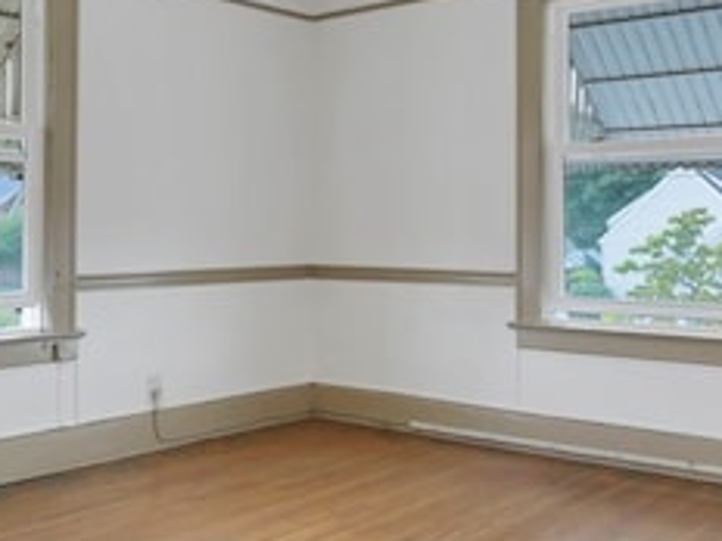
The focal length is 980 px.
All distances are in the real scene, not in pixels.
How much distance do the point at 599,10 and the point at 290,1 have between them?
191cm

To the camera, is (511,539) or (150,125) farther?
(150,125)

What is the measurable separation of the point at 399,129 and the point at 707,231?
6.09ft

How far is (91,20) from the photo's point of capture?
15.7 feet

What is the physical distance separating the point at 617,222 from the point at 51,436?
295 centimetres

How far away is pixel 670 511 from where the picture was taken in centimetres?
406

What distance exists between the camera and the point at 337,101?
5.93 metres

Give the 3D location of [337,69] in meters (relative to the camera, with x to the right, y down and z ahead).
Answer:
(-0.14, -1.23, 5.93)

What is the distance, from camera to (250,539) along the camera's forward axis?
12.2 ft

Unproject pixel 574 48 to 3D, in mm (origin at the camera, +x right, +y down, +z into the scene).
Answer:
(1099, -1153, 5033)

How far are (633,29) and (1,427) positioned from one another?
140 inches

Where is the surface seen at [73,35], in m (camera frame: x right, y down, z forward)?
(-1.39, -1.14, 4.68)

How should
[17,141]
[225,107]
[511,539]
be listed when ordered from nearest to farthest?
[511,539] → [17,141] → [225,107]

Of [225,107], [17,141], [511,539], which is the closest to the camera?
[511,539]

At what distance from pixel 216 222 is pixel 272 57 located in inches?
42.5

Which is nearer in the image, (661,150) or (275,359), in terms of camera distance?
(661,150)

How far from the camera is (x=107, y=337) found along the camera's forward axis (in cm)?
491

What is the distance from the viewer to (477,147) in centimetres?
531

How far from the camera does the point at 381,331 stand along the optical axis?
18.9 feet

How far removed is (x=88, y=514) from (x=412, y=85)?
9.63 ft

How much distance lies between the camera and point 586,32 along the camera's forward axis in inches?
196

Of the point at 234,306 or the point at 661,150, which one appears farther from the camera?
the point at 234,306

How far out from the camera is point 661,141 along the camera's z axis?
4.69 metres
